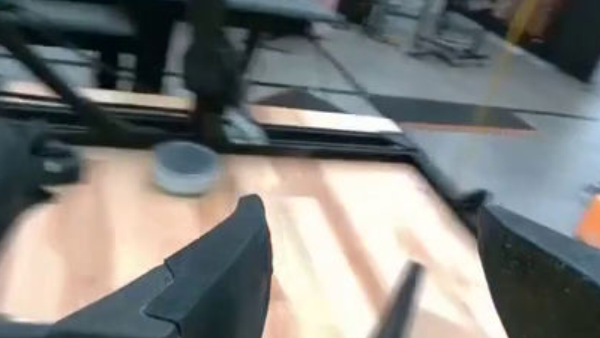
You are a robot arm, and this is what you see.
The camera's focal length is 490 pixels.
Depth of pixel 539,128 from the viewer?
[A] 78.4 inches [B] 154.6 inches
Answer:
[B]
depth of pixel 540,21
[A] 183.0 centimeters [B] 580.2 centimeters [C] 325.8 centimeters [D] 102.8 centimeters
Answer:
[B]
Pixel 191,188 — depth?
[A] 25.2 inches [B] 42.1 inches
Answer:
[A]
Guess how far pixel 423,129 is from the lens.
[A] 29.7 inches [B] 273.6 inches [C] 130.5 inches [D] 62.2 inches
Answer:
[C]
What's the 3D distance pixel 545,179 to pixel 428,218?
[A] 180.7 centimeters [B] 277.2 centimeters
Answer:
[B]
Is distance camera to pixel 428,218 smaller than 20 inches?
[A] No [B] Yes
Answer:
[A]
